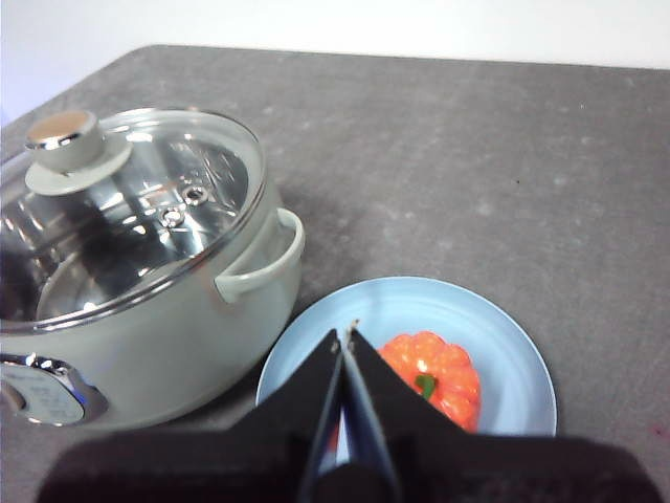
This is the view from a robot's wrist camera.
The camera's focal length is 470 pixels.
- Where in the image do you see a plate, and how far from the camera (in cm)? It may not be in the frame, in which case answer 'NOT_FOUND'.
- (503, 356), 35 cm
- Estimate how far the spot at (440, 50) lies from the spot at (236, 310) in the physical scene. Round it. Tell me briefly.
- About 60 cm apart.
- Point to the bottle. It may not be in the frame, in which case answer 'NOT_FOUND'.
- NOT_FOUND
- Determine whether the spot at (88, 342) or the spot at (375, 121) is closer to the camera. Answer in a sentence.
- Pretty sure it's the spot at (88, 342).
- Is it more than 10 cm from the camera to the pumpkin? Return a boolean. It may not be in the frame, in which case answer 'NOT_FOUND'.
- true
